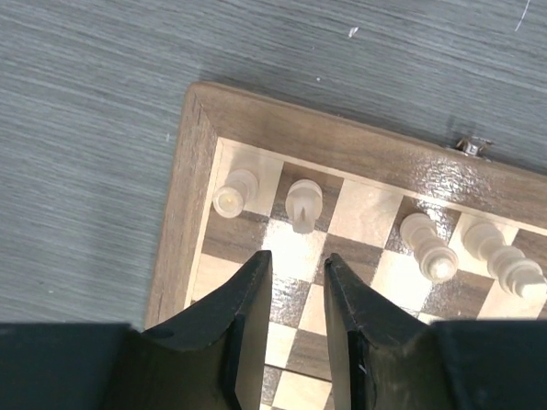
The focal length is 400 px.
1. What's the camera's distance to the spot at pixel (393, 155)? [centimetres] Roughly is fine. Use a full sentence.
Measured from the camera, the spot at pixel (393, 155) is 19 centimetres away.
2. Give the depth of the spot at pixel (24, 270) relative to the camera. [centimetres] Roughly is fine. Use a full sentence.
Along the camera's viewing axis, the spot at pixel (24, 270) is 26 centimetres out.
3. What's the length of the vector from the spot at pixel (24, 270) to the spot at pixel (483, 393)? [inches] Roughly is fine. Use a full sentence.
The estimated distance from the spot at pixel (483, 393) to the spot at pixel (24, 270) is 12 inches.
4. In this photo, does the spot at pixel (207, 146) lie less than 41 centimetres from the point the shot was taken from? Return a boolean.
true
